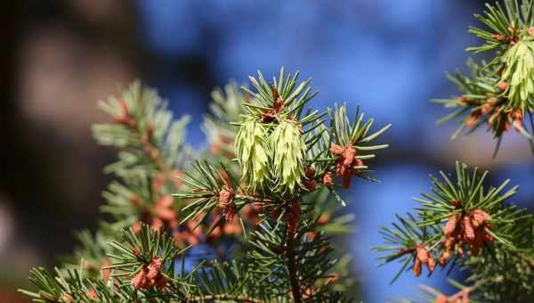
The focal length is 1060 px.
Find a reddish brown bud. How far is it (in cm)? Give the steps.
Pixel: (149, 275)
Endpoints: (135, 288), (161, 264)
Size in the image = √((161 - 135)² + (288 - 264)²) = 35 px
Actual size ≈ 2.0 cm
Depth = focal length · actual size / size in the image = 1060 · 2.0 / 35 = 60.6 cm
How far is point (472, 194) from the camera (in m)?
0.613
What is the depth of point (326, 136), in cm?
61.9
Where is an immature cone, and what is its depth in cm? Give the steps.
Pixel: (287, 155)
Endpoints: (287, 120), (290, 192)
Size in the image = √((290 - 287)² + (192 - 120)²) = 72 px
Actual size ≈ 3.9 cm
Depth = focal length · actual size / size in the image = 1060 · 3.9 / 72 = 57.4 cm
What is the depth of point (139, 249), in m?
0.611
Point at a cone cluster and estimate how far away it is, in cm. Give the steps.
Pixel: (465, 233)
Endpoints: (439, 259), (486, 212)
Size in the image = √((486 - 439)² + (259 - 212)²) = 66 px
Actual size ≈ 3.9 cm
Depth = focal length · actual size / size in the image = 1060 · 3.9 / 66 = 62.6 cm
